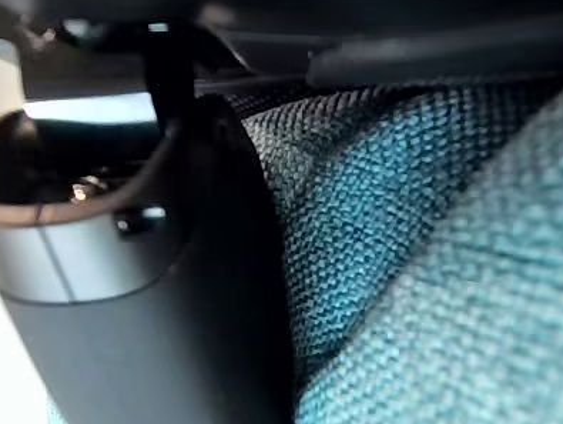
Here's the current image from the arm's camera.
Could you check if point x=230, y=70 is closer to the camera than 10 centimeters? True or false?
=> True.
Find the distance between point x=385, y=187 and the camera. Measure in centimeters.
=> 6.0
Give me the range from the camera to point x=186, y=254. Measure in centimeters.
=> 5.7
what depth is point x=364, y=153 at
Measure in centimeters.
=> 6.2
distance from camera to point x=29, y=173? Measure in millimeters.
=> 66
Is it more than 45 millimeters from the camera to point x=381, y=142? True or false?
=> True.
